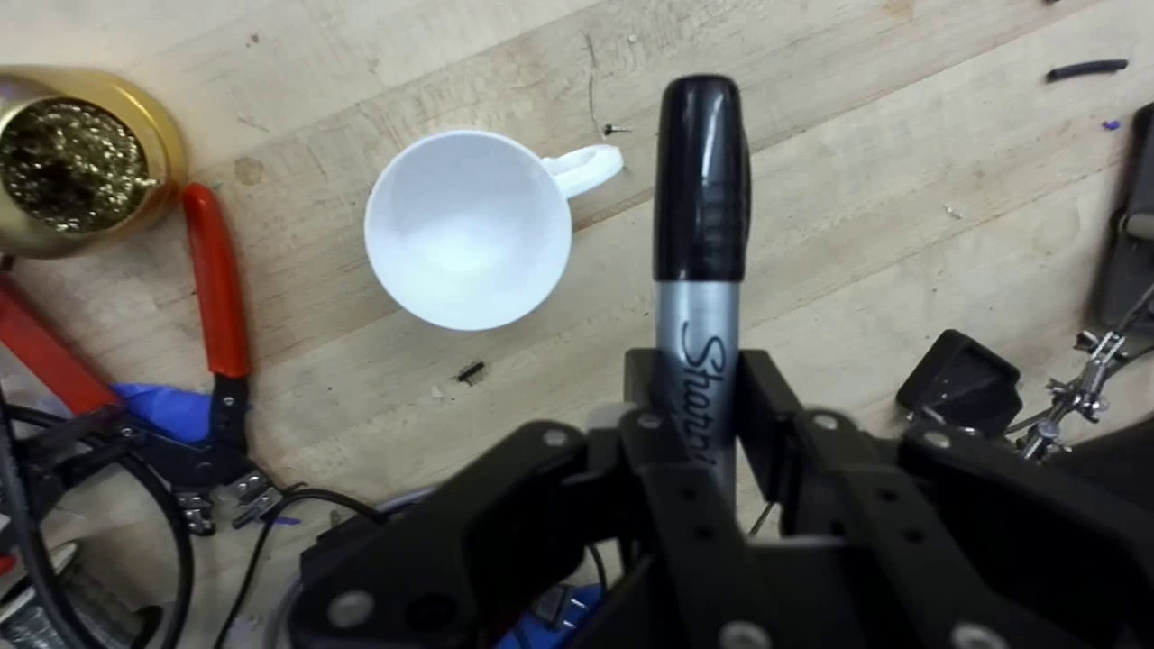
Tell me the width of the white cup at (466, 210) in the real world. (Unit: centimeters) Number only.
7.2
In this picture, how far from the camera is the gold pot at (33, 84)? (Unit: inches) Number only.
8.6
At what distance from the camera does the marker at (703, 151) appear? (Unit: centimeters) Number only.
15.5
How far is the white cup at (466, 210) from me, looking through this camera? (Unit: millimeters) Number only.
294
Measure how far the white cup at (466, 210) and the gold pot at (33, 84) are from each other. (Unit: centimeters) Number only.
15.3
